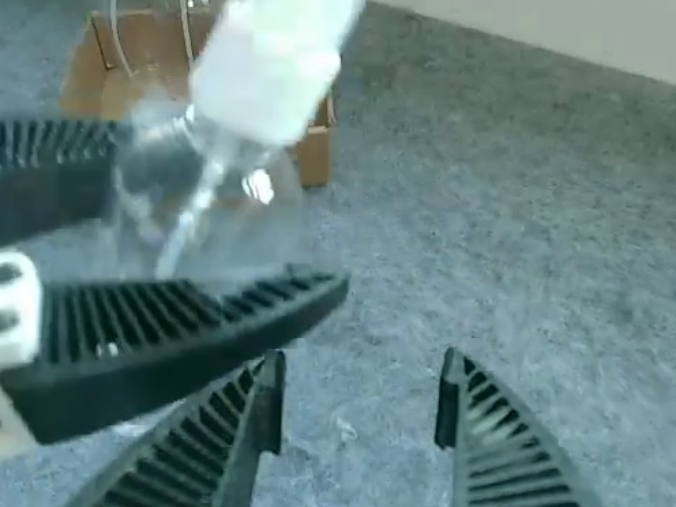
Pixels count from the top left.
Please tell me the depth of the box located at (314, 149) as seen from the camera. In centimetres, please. 33.7 centimetres
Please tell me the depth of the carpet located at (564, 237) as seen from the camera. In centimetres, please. 33.3 centimetres
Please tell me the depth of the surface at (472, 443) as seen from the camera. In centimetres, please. 9.8 centimetres
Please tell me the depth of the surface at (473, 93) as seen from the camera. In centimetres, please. 42.5 centimetres
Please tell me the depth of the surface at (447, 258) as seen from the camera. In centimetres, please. 32.3 centimetres
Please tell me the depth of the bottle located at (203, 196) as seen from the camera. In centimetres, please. 12.1 centimetres
